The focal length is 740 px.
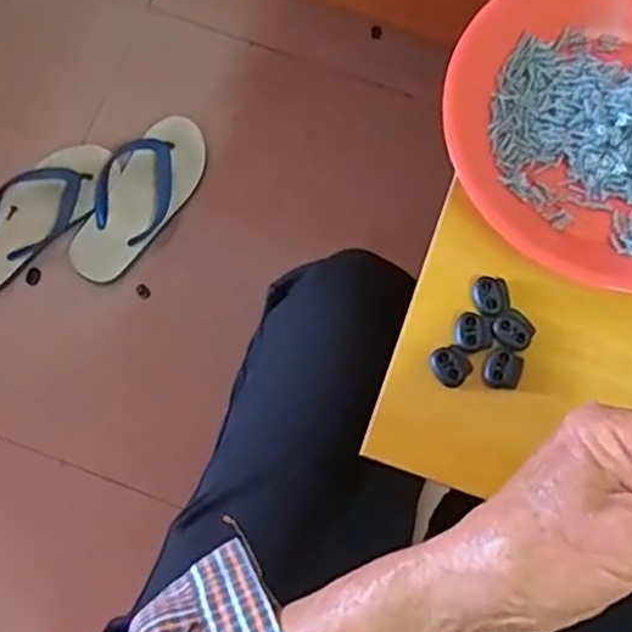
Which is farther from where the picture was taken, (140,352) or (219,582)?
(140,352)

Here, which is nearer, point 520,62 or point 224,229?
point 520,62

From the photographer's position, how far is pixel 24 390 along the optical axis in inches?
34.69

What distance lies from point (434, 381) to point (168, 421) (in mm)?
571

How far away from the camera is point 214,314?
2.991ft

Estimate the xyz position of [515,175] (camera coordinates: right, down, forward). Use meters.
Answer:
(0.112, -0.078, 0.416)

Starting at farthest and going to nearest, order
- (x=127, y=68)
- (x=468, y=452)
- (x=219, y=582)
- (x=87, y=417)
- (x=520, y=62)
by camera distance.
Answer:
(x=127, y=68)
(x=87, y=417)
(x=520, y=62)
(x=468, y=452)
(x=219, y=582)

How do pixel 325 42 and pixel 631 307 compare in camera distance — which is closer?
pixel 631 307

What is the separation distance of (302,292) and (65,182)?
52.5cm

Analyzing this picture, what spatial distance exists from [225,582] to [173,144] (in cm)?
68.9

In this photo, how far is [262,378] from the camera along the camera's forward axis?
0.475 m

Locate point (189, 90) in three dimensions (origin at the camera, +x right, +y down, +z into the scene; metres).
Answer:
(-0.169, -0.300, 0.988)

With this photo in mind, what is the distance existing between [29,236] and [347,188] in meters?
0.392

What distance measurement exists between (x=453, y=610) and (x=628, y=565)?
6.6 centimetres

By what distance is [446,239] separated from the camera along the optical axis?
0.410 meters

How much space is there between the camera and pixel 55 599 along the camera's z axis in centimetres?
85.3

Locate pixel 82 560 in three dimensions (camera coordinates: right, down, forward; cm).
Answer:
(-27.6, 28.9, 86.7)

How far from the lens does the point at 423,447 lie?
0.384m

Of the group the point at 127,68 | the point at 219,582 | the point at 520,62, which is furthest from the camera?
the point at 127,68

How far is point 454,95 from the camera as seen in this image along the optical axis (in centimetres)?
41.0

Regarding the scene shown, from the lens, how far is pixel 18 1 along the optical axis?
42.72 inches

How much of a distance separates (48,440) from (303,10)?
67.7 cm

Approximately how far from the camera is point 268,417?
0.459 m
